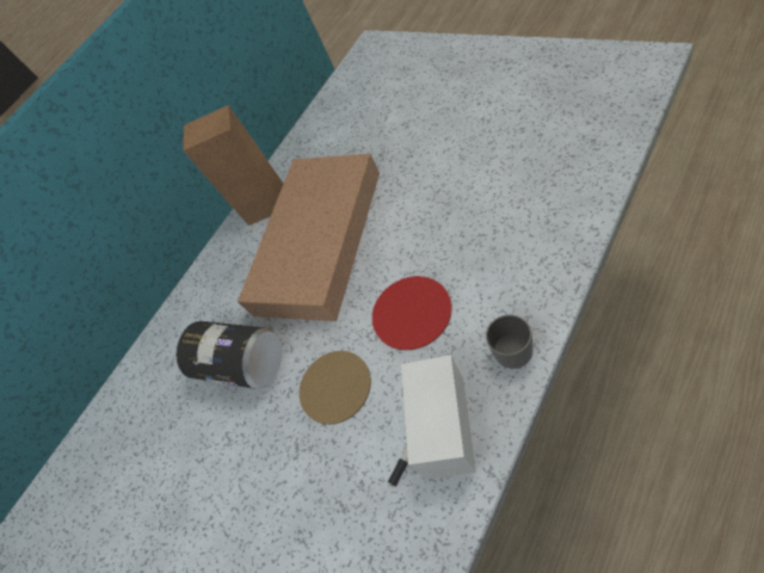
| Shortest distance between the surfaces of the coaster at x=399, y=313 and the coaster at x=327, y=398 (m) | 0.032 |
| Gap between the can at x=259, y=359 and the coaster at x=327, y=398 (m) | 0.036 |
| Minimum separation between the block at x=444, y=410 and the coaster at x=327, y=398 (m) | 0.056 |
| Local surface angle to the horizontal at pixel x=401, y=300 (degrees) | 0 |
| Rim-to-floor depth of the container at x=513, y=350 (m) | 0.038 |
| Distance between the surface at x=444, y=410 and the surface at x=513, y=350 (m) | 0.120 |
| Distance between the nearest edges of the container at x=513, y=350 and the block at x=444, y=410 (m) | 0.039 |
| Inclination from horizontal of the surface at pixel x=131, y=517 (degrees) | 0 |
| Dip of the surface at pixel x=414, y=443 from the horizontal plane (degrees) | 0 |
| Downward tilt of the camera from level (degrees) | 53 |
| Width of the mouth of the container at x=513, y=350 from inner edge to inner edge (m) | 0.044 |
